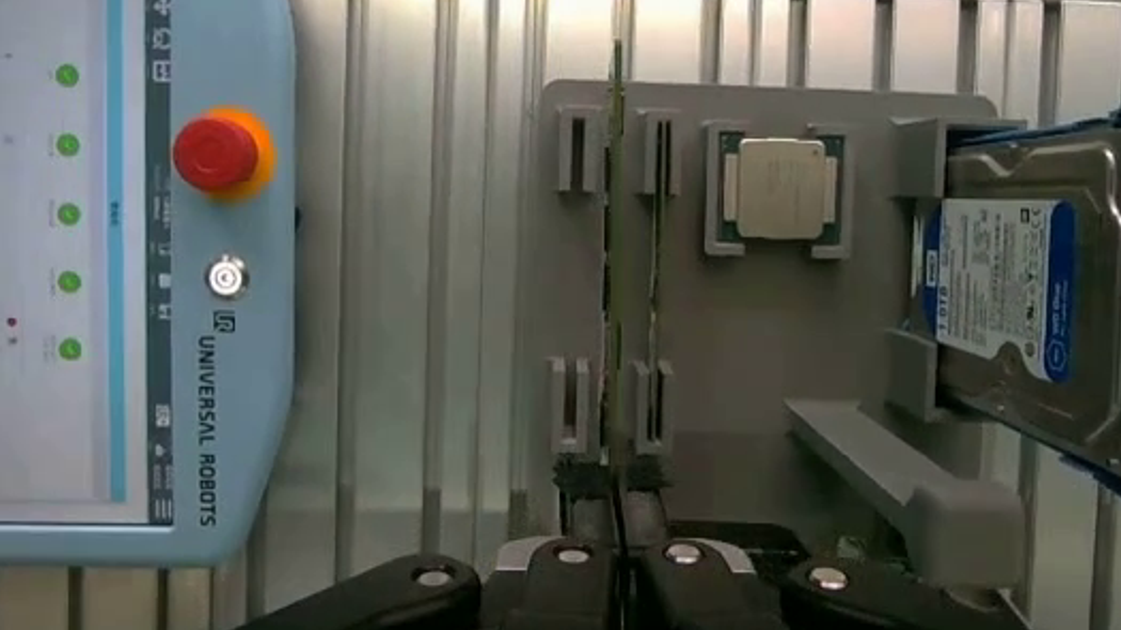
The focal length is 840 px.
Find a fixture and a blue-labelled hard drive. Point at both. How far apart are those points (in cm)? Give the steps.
Fixture: at (748, 364), depth ≈ 37.9 cm
Blue-labelled hard drive: at (1028, 315), depth ≈ 28.5 cm
Difference in the image plane ≈ 8.3 cm
Depth difference = 37.9 - 28.5 = 9.4 cm
Distance = sqrt(difference in the image plane^2 + depth difference^2) = sqrt(8.3^2 + 9.4^2) = 12.5 cm
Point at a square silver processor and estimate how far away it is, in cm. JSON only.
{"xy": [784, 189], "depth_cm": 36.3}
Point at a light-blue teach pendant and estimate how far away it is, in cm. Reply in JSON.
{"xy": [84, 197], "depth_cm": 34.0}
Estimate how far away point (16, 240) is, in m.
0.341
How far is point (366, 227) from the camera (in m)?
0.379
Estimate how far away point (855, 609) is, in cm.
9.3
